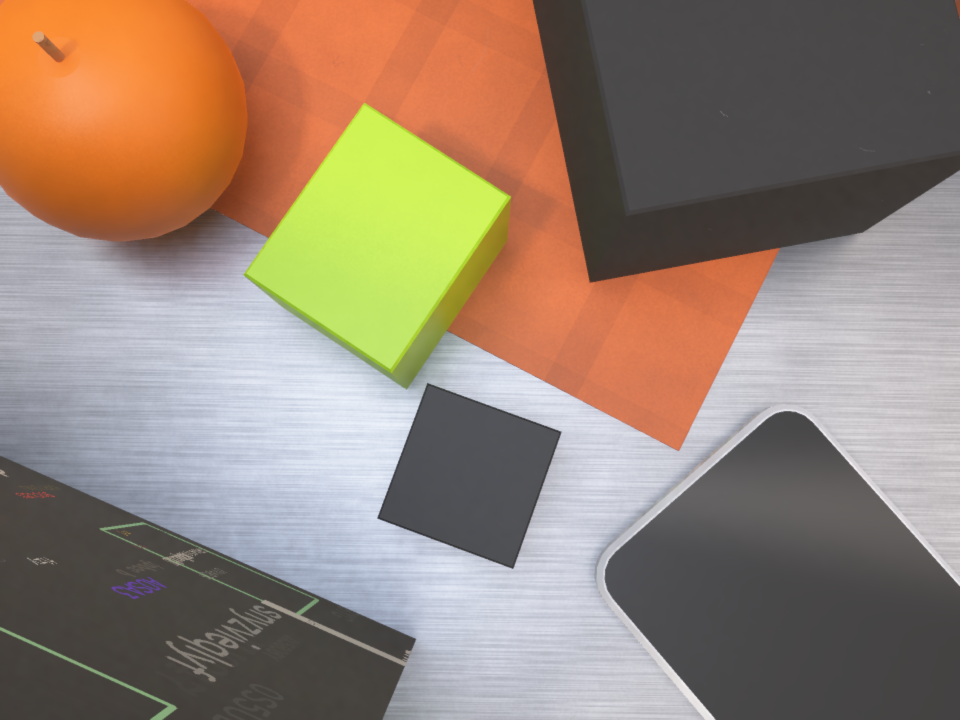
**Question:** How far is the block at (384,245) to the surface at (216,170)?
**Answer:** ~50mm

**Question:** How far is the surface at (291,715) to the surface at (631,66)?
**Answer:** ~146mm

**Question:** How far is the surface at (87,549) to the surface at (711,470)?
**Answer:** ~158mm

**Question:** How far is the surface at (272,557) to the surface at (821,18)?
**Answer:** ~194mm

